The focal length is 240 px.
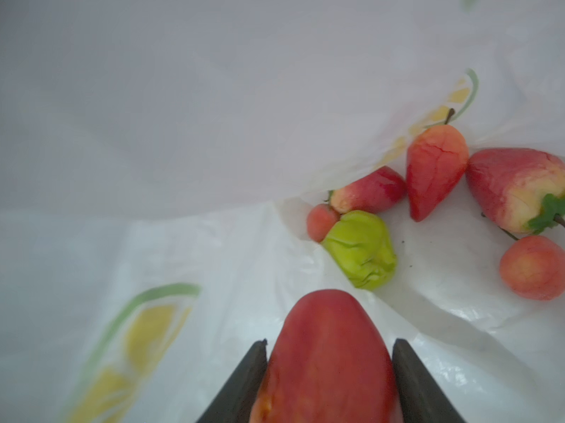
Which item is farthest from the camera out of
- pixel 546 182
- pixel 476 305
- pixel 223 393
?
pixel 476 305

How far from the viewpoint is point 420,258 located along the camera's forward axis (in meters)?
0.193

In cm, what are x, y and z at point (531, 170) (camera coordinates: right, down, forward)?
(16.4, -2.6, 13.6)

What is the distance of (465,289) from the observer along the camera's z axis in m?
0.168

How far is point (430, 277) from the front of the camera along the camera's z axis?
0.605 ft

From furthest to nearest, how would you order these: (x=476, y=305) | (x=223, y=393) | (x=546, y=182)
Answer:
1. (x=476, y=305)
2. (x=546, y=182)
3. (x=223, y=393)

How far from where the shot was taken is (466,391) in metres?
0.152

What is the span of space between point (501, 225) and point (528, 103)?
116 millimetres

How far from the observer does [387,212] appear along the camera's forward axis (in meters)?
0.222

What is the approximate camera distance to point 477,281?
0.165 metres

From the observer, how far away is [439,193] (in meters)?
0.166

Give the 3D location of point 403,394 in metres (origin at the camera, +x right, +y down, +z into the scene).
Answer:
(0.040, 0.057, 0.073)

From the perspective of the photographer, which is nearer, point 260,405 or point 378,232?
point 260,405

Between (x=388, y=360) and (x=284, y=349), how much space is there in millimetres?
39

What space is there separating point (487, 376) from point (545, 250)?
0.092m

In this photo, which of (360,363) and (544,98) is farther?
(544,98)

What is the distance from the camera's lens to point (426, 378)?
0.067m

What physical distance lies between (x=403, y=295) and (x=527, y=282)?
0.084 metres

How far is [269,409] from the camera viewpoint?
2.97 inches

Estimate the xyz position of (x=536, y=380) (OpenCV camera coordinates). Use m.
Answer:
(0.167, 0.105, 0.132)

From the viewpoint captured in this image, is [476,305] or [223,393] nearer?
[223,393]

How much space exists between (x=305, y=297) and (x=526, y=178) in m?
0.163

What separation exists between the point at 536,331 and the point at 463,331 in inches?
1.72
